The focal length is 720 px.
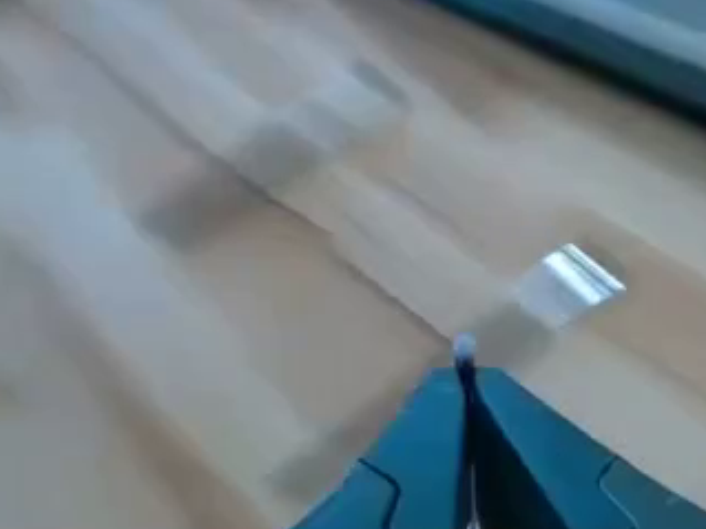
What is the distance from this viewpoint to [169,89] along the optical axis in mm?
422

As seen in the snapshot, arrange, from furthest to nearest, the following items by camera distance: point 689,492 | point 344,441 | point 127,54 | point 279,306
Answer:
point 127,54, point 279,306, point 344,441, point 689,492

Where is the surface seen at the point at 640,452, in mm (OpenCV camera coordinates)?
(90, 59, 218)

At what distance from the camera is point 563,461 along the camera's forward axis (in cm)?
7.3

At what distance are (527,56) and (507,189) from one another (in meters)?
0.080

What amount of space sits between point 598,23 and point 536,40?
29mm

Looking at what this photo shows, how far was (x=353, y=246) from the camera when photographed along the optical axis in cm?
30.7

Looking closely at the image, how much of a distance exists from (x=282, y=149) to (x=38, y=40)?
25.1cm

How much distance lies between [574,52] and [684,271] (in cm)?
12.3

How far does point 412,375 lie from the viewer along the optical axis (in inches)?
10.35

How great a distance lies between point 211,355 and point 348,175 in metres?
0.101

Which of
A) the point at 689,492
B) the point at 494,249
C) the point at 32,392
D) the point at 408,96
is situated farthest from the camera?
the point at 408,96

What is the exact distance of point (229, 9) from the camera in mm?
450

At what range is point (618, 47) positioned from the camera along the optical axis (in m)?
0.307

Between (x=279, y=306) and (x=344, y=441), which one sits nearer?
(x=344, y=441)

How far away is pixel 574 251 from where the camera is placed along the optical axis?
0.879 feet

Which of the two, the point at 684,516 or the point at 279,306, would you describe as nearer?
the point at 684,516

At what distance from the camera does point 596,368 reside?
0.239m

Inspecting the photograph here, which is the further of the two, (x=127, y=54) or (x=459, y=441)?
(x=127, y=54)

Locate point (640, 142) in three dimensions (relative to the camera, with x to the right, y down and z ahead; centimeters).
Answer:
(11.7, -4.9, 28.5)

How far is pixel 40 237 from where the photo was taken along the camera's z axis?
38.4cm

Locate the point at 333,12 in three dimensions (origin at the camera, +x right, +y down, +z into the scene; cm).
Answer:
(-1.0, -14.1, 41.1)

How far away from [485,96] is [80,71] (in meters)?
0.270
